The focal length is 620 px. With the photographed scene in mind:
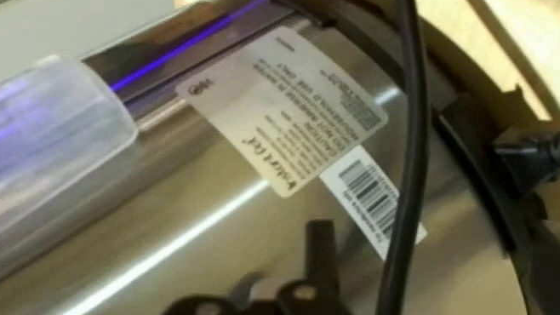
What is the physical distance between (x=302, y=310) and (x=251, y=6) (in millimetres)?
173

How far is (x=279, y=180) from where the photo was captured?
206mm

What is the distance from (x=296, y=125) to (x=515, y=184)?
85 mm

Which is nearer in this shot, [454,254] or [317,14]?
[454,254]

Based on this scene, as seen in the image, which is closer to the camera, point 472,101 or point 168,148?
point 168,148

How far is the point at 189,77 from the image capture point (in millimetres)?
229

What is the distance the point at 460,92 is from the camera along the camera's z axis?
0.817ft

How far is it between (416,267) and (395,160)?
0.038 m

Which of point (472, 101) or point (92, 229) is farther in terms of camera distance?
point (472, 101)

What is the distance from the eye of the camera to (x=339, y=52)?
23.8 cm

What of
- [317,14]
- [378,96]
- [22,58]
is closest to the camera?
[378,96]

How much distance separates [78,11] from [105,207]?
5.968 ft

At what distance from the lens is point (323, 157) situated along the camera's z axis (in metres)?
0.212

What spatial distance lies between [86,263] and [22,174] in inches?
1.33

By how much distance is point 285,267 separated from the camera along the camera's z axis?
197 millimetres

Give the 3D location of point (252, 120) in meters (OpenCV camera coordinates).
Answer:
(-0.009, -0.012, 0.216)

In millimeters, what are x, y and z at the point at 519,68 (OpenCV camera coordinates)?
(94, -35, 242)

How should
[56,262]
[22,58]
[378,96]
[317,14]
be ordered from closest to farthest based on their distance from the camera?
[56,262] → [378,96] → [317,14] → [22,58]

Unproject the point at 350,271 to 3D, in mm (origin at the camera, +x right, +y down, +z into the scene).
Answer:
(23, 38, 204)

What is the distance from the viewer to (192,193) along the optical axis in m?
0.199

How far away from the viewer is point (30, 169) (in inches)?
7.62

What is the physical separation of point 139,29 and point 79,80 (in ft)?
0.258

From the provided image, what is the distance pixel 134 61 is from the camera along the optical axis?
0.243 meters
